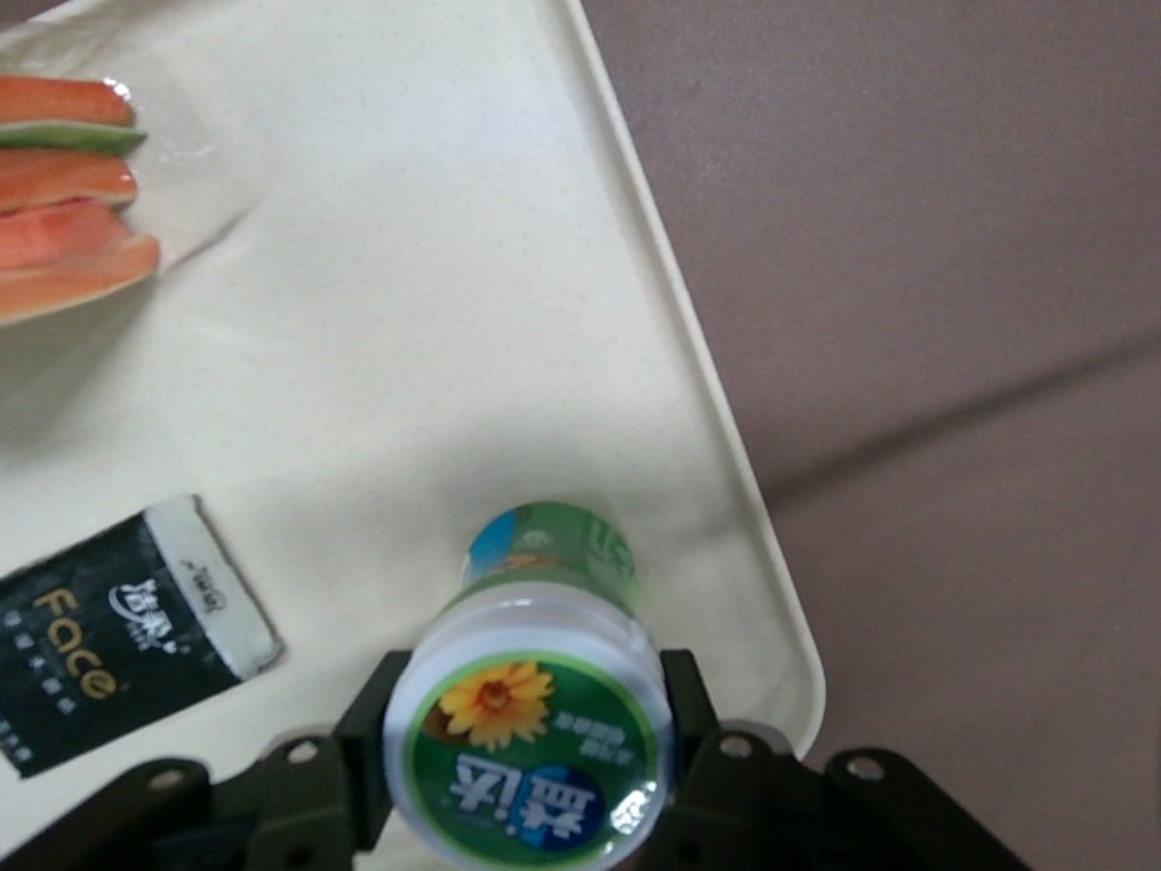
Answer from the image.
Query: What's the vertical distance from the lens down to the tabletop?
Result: 19.8 cm
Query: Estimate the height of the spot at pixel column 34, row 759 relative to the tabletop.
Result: 2.8 cm
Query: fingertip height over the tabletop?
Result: 5.4 cm
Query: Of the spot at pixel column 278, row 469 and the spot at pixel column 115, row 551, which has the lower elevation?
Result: the spot at pixel column 278, row 469
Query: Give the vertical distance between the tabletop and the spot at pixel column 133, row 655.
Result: 3.0 cm
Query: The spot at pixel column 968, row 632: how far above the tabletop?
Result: 0.0 cm
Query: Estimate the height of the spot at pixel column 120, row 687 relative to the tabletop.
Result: 2.9 cm
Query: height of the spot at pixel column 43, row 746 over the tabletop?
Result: 2.9 cm
